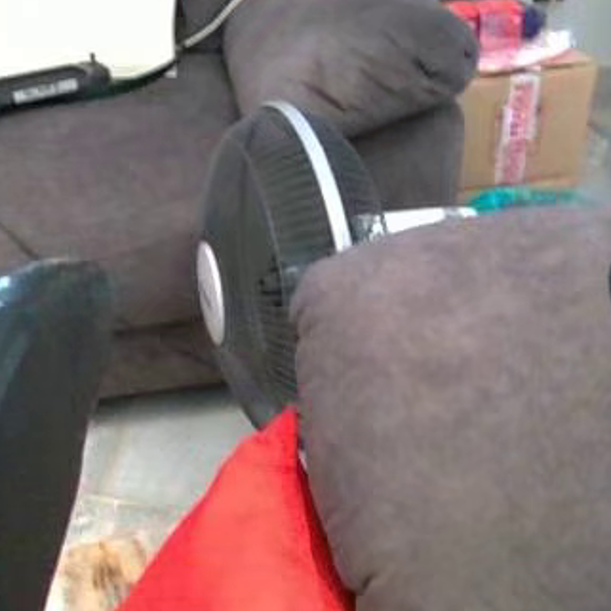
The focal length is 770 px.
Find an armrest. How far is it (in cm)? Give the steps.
Position in the image: (341, 37)
Edges: (235, 85), (444, 7)
Size in the image = √((444 - 235)² + (85 - 7)²) = 223 px
Actual size ≈ 26.7 cm
Depth = focal length · actual size / size in the image = 770 · 26.7 / 223 = 92.2 cm
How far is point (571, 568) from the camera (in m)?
0.376
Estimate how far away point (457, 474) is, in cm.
38.7
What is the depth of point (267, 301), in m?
0.704
